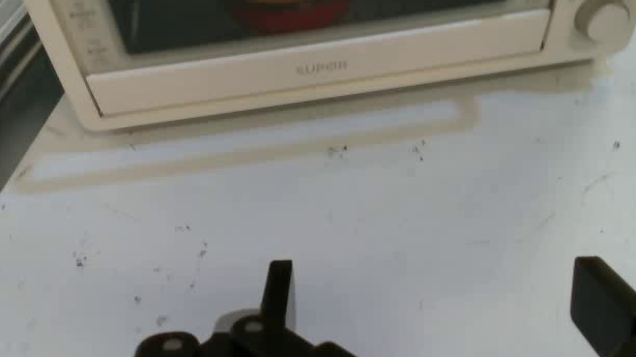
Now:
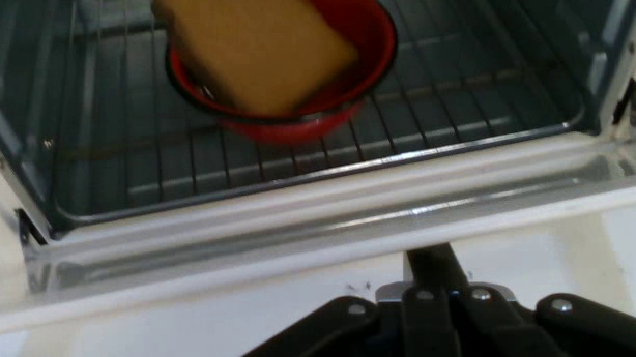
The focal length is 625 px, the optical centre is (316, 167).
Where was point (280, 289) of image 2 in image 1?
[277, 134]
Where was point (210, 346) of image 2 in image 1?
[225, 165]
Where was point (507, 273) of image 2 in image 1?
[444, 125]
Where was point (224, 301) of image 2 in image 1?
[236, 141]
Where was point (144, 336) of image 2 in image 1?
[177, 160]
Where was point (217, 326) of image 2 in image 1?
[230, 154]
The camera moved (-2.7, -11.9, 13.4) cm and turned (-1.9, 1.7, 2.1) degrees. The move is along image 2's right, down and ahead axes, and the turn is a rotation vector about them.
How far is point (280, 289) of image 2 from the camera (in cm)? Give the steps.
In image 1: (277, 134)
Lens distortion: small
With the camera's turn undone = (277, 134) rotated by (1.9, -1.7, -2.1) degrees = (257, 115)
Shift in y = 115 - 289 = -174 px
Pixels from centre = 115 - 167 = -52 px
Depth = (focal length * move down - pixels from centre * move ahead) / shift = (625 * (-11.9) - (-52) * 13.4) / (-174) = (-7437.5 - (-696.8)) / (-174) = -6740.7 / (-174) = 38.7 cm
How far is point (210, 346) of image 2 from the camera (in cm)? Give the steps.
In image 1: (225, 165)
Lens distortion: small
With the camera's turn undone = (225, 165) rotated by (1.9, -1.7, -2.1) degrees = (206, 148)
Shift in y = 148 - 346 = -198 px
Pixels from centre = 148 - 167 = -19 px
Depth = (focal length * move down - pixels from centre * move ahead) / shift = (625 * (-11.9) - (-19) * 13.4) / (-198) = (-7437.5 - (-254.6)) / (-198) = -7182.9 / (-198) = 36.3 cm
